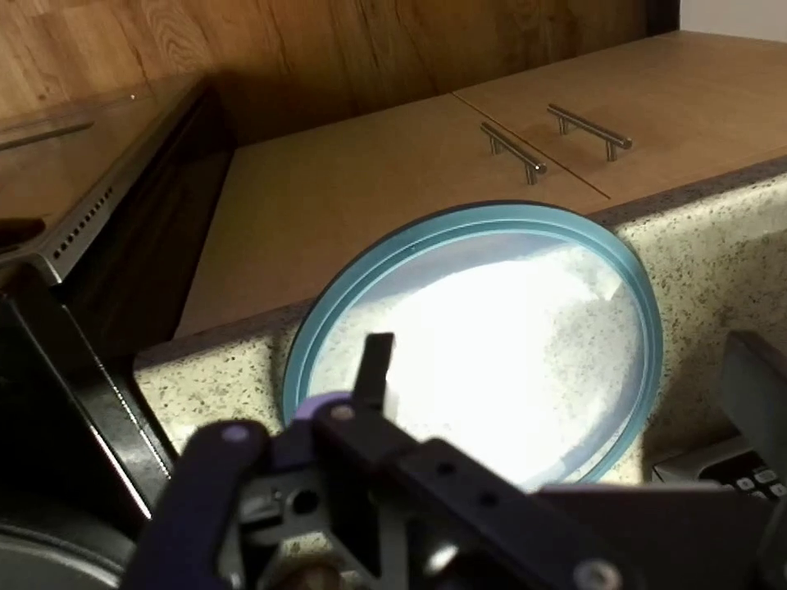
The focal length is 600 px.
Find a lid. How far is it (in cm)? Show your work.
Position in the image: (503, 285)
Endpoints: (327, 288), (658, 380)
Apparent size = sqrt((658 - 327)^2 + (380 - 288)^2) = 344 px
Physical size: about 25.2 cm
Distance = focal length * physical size / apparent size = 600 * 25.2 / 344 = 44.0 cm
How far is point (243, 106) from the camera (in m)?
1.174
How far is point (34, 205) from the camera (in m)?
0.449
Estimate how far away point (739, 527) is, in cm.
8.8
